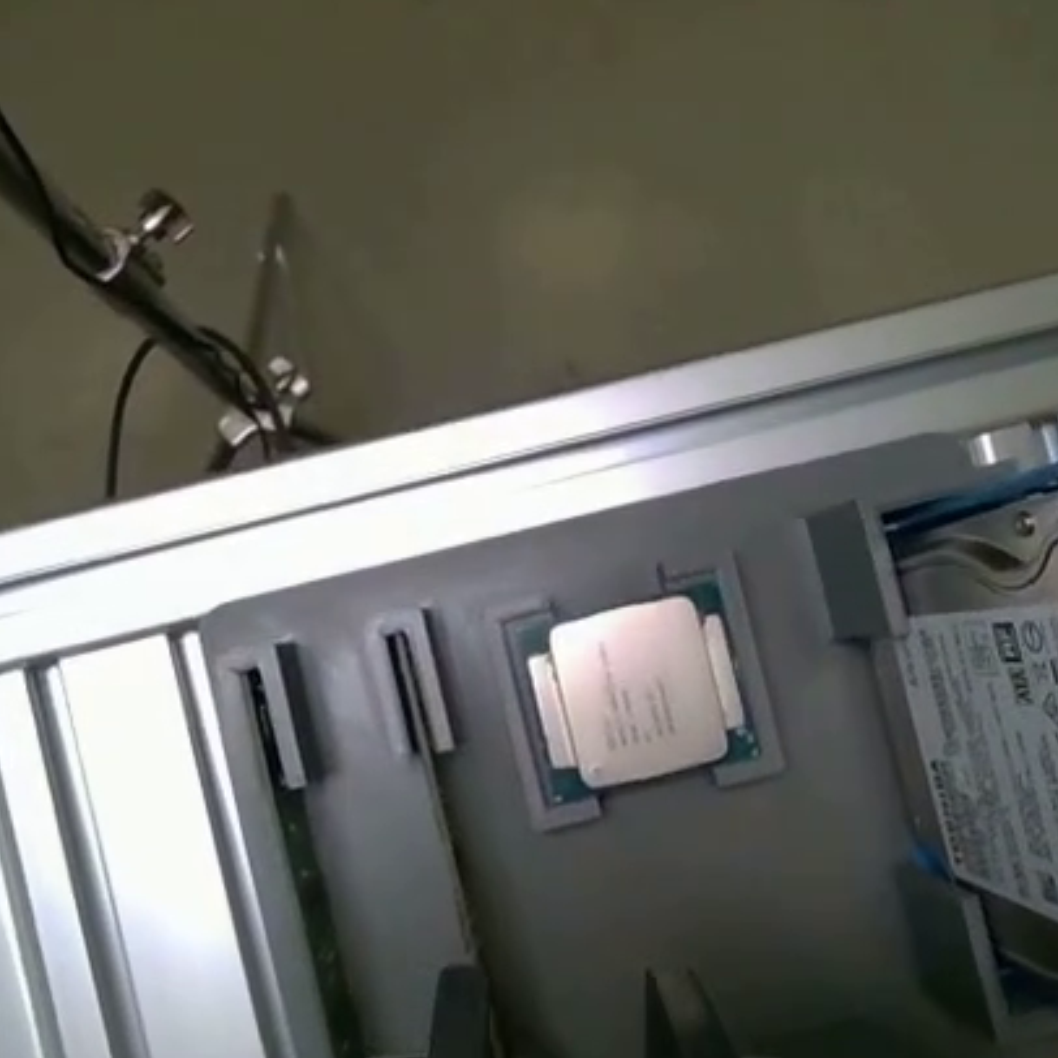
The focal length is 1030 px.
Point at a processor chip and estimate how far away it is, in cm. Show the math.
Location: (631, 665)
Edge pixels: (614, 612), (653, 774)
Apparent size = √((653 − 614)² + (774 − 612)²) = 167 px
Actual size ≈ 4.1 cm
Depth = focal length × actual size ÷ apparent size = 1030 × 4.1 ÷ 167 = 25.3 cm
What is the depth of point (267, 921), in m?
0.267
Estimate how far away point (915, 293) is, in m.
1.149
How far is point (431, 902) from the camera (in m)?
0.265
